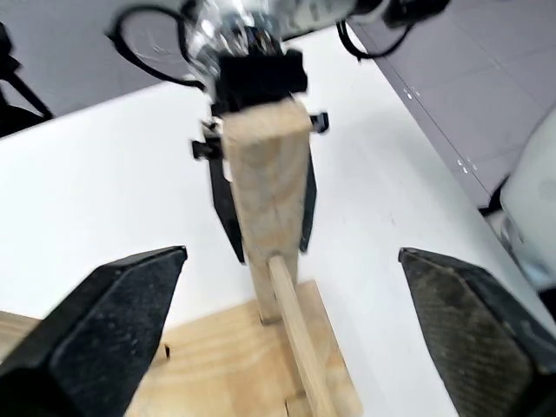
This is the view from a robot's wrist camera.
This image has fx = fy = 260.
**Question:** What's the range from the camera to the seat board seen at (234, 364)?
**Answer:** Roughly 10.7 in.

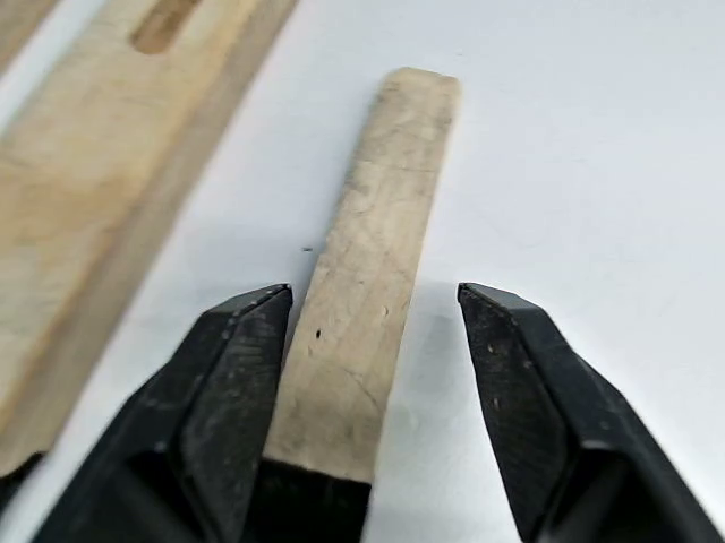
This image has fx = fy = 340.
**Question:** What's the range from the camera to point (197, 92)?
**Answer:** Roughly 4.3 in.

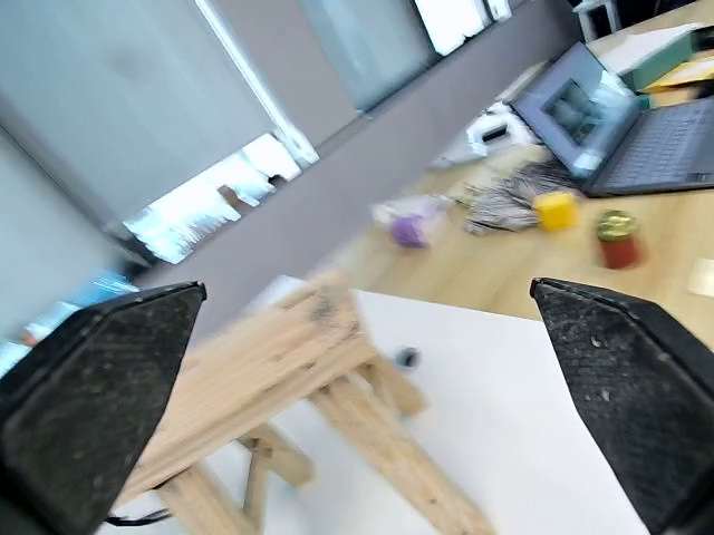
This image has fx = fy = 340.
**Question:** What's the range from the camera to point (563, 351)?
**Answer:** Roughly 3.4 in.

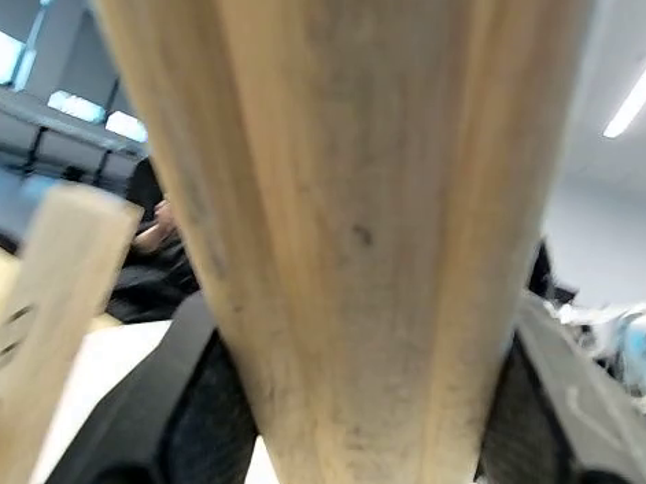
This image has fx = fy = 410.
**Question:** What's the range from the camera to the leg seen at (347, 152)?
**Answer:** Roughly 1.7 in.

